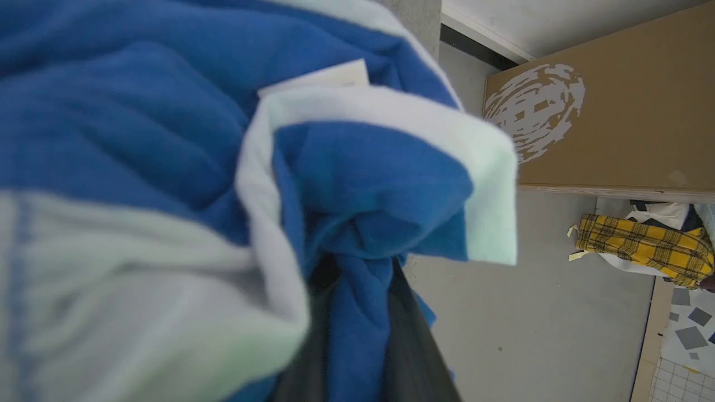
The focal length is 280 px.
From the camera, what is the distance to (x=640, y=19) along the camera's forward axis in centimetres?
38.4

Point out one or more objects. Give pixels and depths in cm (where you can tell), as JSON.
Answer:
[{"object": "cloth", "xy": [643, 245]}, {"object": "cardboard box", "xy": [630, 123], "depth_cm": 38.1}, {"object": "garment", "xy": [139, 140]}]

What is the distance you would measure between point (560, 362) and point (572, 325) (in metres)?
0.12

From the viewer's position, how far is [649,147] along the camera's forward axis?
360 mm

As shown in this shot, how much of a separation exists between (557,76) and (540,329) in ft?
2.27

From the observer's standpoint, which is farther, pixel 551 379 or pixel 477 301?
pixel 551 379

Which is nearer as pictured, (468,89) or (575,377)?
(468,89)

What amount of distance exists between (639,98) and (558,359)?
32.37 inches

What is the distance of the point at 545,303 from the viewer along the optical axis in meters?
0.78

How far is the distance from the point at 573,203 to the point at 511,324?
1.308ft

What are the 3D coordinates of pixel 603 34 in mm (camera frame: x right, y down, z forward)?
(414, -277, 439)

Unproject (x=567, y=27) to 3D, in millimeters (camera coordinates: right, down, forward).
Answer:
(355, -288, 444)

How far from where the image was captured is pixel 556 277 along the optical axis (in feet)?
2.60

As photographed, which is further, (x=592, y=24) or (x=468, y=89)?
(x=468, y=89)

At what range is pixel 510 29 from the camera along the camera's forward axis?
47.2 cm

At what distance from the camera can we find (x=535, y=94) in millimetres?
518

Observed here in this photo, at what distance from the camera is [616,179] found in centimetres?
39.7

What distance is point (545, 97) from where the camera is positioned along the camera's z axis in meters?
0.50
